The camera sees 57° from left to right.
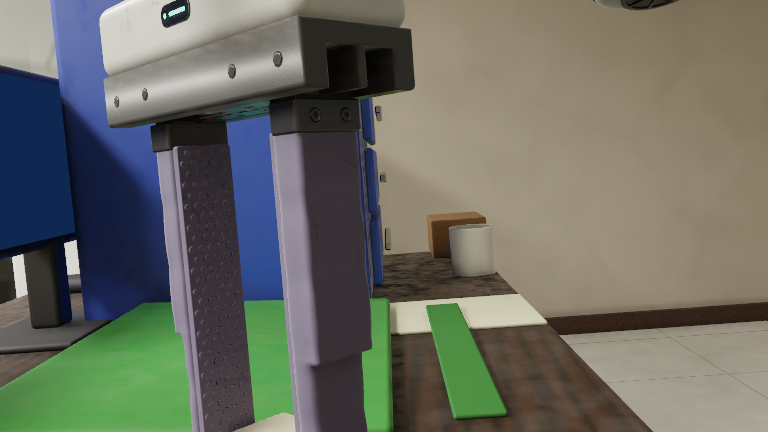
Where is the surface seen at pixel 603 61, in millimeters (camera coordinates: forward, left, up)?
(3649, -1130, 795)

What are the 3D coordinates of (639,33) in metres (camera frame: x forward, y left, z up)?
(3.637, -1.311, 0.936)

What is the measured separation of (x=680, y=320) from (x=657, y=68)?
1.31 m

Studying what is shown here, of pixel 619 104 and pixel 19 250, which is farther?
pixel 619 104

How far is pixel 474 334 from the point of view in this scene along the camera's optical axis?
3.115ft

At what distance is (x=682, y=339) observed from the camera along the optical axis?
3457mm

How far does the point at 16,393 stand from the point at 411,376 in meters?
0.40

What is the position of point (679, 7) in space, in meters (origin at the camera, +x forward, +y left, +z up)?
(3.626, -1.511, 1.066)

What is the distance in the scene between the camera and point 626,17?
11.912ft

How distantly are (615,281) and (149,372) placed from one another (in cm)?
333.1

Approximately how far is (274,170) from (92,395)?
0.55 meters

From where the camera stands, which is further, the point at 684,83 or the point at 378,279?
the point at 684,83

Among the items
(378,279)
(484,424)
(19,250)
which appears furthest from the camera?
(378,279)

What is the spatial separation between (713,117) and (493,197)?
1.21 metres

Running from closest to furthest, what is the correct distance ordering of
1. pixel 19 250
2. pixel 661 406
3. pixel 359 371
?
pixel 359 371 < pixel 19 250 < pixel 661 406

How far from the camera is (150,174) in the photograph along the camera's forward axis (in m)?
1.15

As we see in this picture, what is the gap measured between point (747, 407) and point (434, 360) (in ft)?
7.12

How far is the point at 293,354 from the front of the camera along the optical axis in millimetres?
233

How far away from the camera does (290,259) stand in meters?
0.23

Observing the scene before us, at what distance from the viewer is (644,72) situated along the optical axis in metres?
3.65

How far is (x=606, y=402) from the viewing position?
0.67 metres

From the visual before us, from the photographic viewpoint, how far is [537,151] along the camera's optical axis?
368.7 cm

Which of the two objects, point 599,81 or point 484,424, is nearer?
point 484,424
